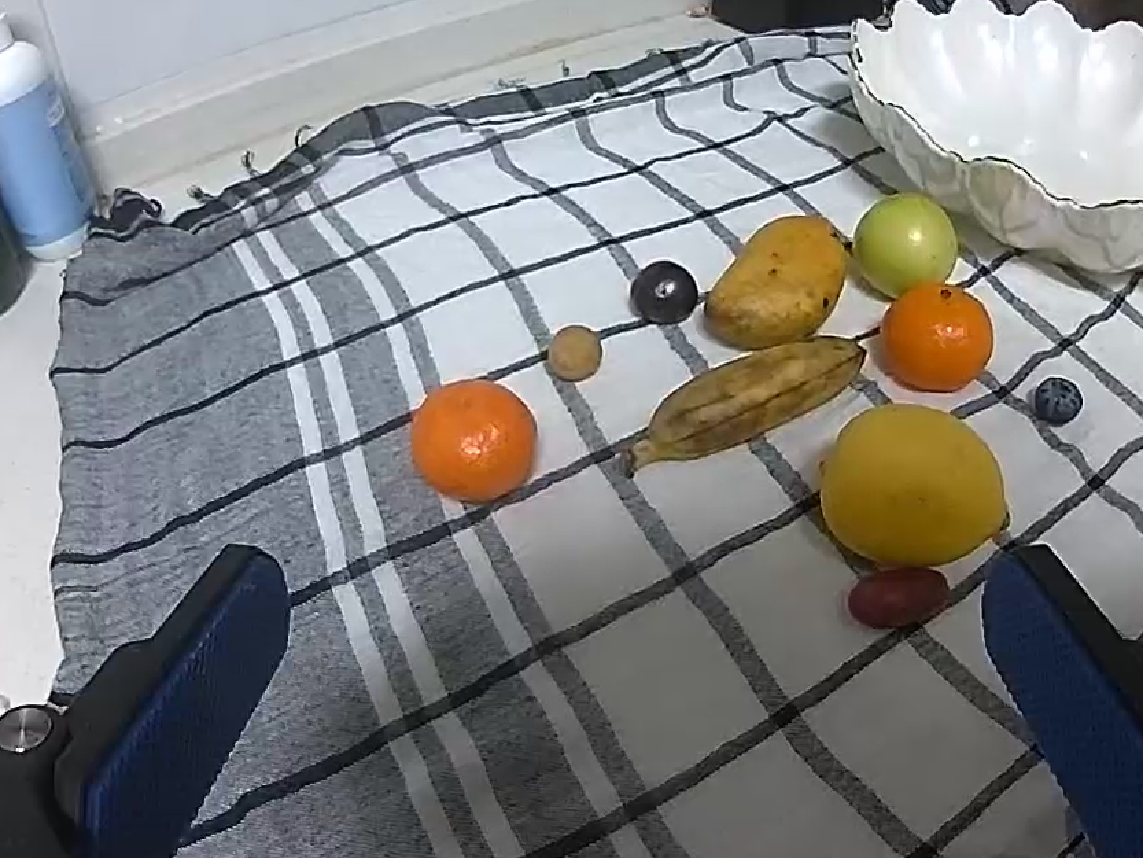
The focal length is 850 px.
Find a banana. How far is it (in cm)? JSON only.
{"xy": [763, 391], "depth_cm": 31.0}
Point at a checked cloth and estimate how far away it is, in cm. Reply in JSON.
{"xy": [579, 824], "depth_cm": 20.8}
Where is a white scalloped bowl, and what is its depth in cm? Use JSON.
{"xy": [1091, 148], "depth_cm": 49.3}
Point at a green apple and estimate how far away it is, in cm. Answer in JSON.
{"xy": [907, 242], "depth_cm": 36.1}
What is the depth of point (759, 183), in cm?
46.7
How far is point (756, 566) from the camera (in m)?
0.276
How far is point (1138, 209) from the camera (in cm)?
31.7
